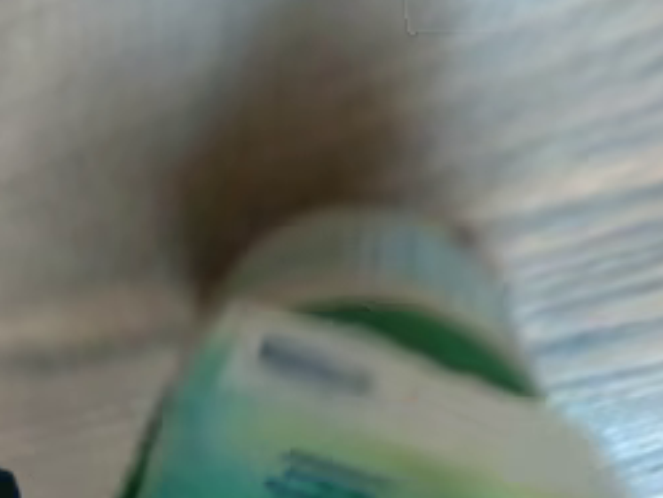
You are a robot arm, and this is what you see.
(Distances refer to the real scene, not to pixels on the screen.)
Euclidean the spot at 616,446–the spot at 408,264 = 7.8 centimetres.
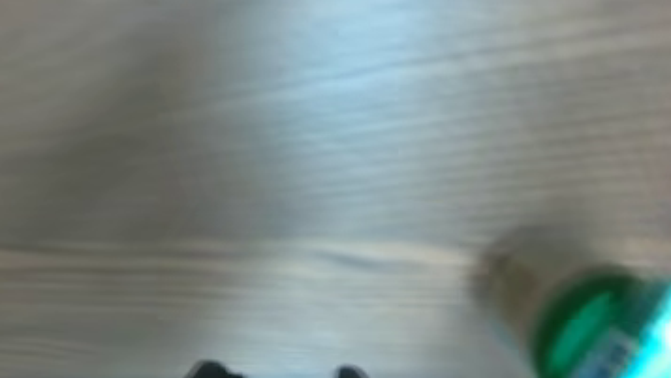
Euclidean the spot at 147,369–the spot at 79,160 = 11.8 centimetres.
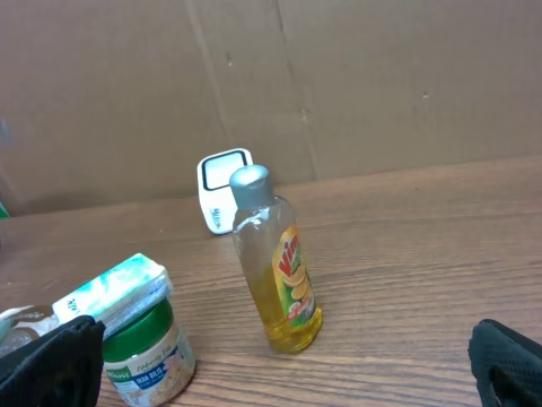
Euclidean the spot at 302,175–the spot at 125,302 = 43.8 centimetres.
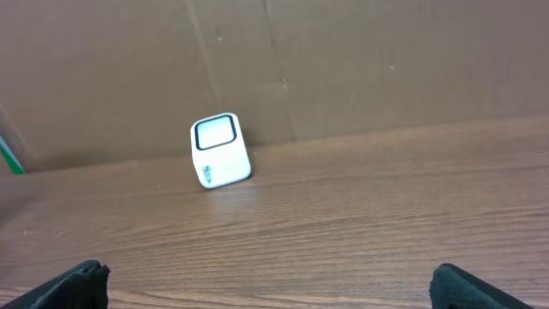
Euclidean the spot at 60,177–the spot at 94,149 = 10.5 centimetres.
